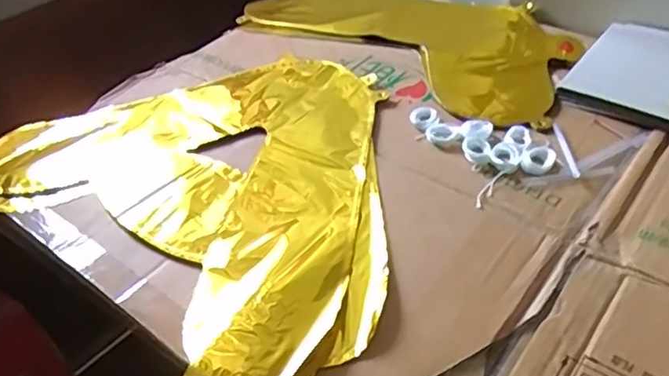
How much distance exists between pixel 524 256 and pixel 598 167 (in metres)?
0.135

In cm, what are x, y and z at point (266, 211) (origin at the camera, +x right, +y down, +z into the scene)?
(-5.6, 1.9, 47.6)

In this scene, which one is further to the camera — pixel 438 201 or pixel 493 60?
pixel 493 60

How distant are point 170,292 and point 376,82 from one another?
33.0 cm

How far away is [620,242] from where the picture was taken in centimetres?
45.2

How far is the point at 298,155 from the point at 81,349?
74.6 cm

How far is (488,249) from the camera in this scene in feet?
1.465

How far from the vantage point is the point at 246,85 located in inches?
25.15

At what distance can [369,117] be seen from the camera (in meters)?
0.581

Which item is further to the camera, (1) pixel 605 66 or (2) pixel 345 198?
(1) pixel 605 66

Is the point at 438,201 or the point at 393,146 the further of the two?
the point at 393,146

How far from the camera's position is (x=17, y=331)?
0.947 metres

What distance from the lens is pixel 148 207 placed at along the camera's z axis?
489 millimetres

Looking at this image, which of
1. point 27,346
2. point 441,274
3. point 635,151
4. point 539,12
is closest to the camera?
point 441,274

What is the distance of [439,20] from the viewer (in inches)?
29.01

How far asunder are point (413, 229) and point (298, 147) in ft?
0.463

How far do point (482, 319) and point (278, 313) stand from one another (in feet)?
0.451

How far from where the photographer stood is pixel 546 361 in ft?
1.237

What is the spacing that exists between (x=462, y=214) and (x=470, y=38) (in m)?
0.296

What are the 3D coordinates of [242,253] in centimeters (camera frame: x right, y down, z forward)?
(-7.1, 5.0, 44.4)

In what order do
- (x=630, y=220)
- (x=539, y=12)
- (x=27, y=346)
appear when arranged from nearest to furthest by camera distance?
(x=630, y=220) → (x=539, y=12) → (x=27, y=346)

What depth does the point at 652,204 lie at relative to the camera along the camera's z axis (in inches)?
19.05

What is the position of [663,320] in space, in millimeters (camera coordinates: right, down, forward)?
(213, 87, 396)
